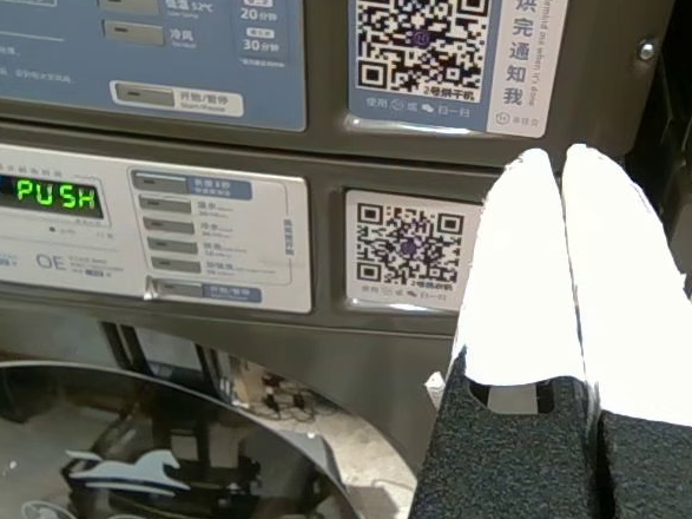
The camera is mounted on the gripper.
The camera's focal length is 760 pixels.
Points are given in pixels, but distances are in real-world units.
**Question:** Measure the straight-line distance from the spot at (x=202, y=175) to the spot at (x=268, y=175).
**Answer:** The distance is about 3.6 cm.

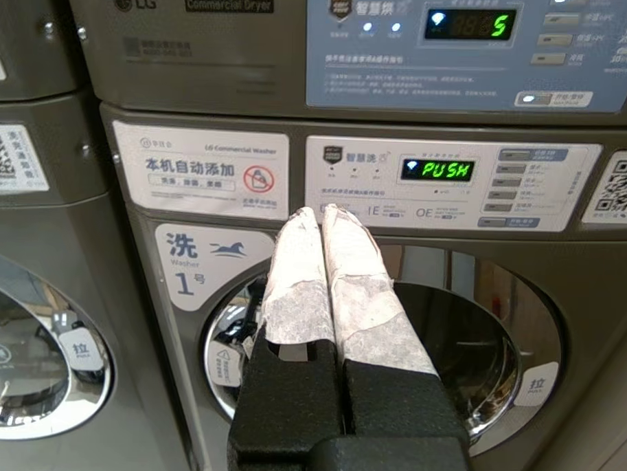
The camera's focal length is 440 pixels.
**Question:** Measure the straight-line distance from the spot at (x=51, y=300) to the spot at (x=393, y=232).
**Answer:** The distance is about 51.6 cm.

